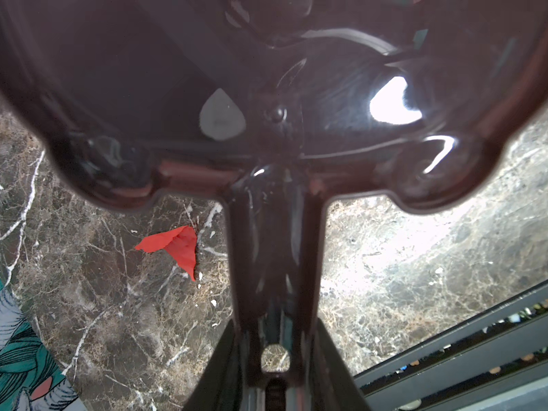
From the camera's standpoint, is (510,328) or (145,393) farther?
(145,393)

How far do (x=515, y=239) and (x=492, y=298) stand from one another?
4.6 cm

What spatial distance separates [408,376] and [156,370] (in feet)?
0.961

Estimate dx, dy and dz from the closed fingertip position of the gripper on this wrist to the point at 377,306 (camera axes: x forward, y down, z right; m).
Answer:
(0.108, 0.034, 0.091)

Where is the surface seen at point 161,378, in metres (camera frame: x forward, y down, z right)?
(0.305, 0.210, -0.146)

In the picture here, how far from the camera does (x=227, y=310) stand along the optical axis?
25.3 centimetres

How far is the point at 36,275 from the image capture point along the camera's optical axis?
34.8cm

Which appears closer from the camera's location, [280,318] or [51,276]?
[280,318]

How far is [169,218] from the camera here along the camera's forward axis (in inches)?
10.02

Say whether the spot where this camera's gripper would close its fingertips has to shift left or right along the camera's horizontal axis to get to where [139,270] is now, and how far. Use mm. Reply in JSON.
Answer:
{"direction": "left", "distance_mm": 163}

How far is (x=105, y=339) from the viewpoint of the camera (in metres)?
0.326

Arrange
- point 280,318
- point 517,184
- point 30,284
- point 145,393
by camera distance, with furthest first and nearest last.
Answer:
point 30,284
point 145,393
point 517,184
point 280,318

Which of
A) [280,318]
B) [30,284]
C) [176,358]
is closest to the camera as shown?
[280,318]

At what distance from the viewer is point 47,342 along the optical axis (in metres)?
0.371

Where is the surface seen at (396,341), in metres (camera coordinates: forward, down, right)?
(0.204, 0.111, 0.107)

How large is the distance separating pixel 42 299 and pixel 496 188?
0.563 meters

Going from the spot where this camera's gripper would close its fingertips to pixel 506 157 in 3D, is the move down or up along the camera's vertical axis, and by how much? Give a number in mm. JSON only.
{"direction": "up", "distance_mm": 80}

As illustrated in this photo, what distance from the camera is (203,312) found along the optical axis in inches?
10.38

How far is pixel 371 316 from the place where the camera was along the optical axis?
0.677 feet

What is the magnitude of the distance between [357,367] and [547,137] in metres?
0.221

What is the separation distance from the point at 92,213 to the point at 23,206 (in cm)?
13.6

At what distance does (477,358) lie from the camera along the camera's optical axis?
18.7cm

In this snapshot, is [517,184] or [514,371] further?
[514,371]

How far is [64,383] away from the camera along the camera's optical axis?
1.360 ft

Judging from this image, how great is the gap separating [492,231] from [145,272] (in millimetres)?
337

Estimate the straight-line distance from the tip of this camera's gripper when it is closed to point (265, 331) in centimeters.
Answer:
2.6

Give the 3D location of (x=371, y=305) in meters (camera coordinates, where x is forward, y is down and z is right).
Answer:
(0.205, 0.082, 0.085)
